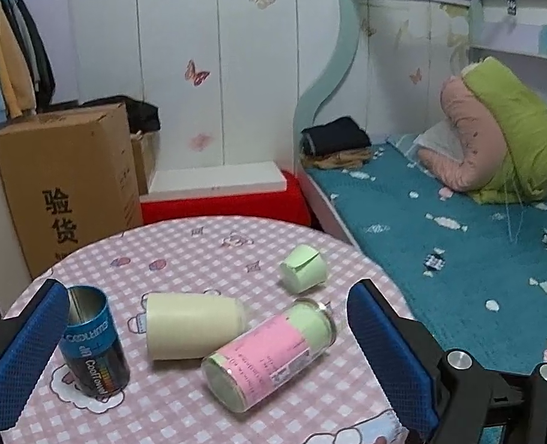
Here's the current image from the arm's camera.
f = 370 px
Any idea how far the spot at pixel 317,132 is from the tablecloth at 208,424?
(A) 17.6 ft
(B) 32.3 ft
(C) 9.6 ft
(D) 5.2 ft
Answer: D
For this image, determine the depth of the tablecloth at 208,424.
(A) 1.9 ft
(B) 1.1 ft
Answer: B
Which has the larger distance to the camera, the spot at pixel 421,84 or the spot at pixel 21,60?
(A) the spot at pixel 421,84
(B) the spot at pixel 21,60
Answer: A
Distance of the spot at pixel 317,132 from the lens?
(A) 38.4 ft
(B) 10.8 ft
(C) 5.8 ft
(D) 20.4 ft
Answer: C
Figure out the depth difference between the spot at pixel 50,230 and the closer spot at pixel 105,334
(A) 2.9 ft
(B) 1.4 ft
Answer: A
